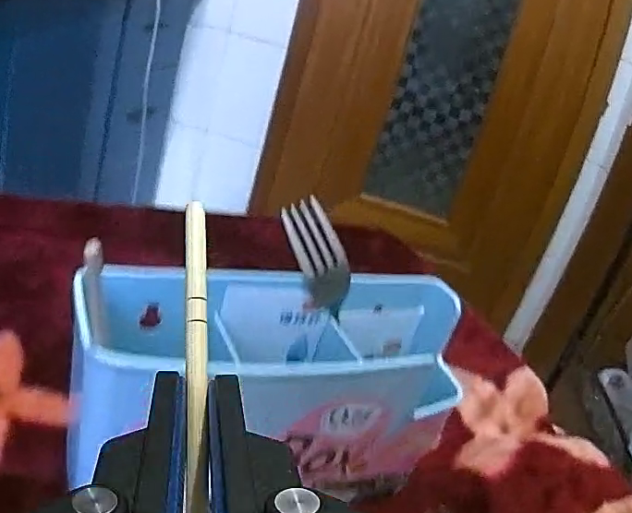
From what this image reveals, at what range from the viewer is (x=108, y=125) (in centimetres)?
121.3

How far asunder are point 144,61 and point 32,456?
122.1 cm

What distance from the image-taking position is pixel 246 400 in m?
0.207

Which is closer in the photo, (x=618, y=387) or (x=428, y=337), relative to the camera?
(x=428, y=337)

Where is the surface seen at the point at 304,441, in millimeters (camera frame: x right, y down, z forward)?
(-3, 78, 234)

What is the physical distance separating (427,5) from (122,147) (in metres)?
0.850

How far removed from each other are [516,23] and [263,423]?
1396 mm

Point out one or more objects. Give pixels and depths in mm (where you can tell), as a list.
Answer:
- light blue utensil box [261,376]: 203 mm
- wooden chopstick [194,293]
- fork [314,256]: 273 mm

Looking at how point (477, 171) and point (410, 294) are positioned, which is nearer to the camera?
point (410, 294)

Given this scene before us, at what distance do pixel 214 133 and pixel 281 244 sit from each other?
116.5 cm

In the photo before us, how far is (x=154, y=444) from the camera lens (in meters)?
0.093

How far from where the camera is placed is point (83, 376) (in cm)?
19.0

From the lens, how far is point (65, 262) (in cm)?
39.5

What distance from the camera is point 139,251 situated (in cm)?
44.0

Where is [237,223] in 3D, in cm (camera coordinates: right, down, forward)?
(-7.5, -3.1, 54.1)

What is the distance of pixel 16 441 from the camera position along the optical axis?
0.249 m

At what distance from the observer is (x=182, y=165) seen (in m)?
1.667

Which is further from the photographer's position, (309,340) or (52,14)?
(52,14)
